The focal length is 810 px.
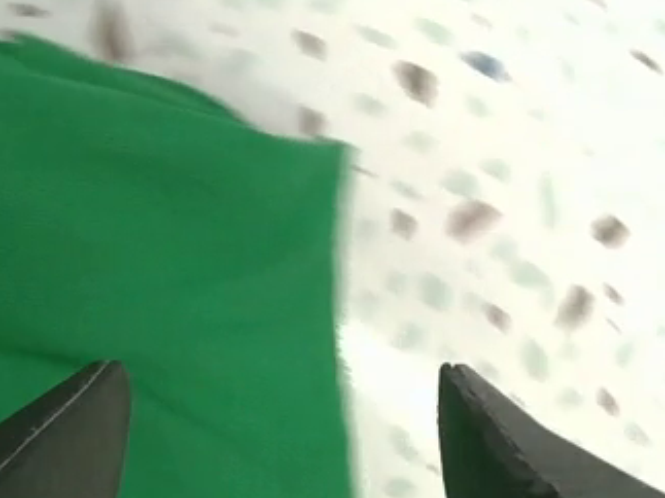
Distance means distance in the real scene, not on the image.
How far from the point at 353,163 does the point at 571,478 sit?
0.306 meters

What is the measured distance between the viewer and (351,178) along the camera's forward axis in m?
0.388

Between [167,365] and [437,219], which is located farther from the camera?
[437,219]

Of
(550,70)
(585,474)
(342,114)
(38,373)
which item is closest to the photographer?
(585,474)

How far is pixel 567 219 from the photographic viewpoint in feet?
1.380

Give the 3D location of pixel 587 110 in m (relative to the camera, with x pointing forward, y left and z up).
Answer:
(0.427, -0.136, 0.074)

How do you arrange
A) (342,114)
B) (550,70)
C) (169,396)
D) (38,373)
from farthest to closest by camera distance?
(550,70)
(342,114)
(169,396)
(38,373)

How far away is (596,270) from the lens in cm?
42.4

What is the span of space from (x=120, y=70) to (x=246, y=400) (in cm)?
13.5

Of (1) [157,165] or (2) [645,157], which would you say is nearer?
(1) [157,165]

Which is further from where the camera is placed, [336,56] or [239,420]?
[336,56]

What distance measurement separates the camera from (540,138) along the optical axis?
41.9 cm

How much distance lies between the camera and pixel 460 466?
0.415 ft

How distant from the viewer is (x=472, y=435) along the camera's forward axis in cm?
11.7

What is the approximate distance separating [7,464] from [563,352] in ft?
1.181

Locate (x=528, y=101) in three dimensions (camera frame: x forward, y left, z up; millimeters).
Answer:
(418, -102, 76)

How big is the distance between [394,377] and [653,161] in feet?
0.616

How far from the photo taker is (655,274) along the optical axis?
1.425 ft

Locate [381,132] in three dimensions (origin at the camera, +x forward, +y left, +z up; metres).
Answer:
(0.394, -0.024, 0.057)

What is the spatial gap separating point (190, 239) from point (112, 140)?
46mm

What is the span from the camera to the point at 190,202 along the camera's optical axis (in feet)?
0.992

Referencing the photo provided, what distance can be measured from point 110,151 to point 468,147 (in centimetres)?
19.1

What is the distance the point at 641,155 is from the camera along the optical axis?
43.5 centimetres
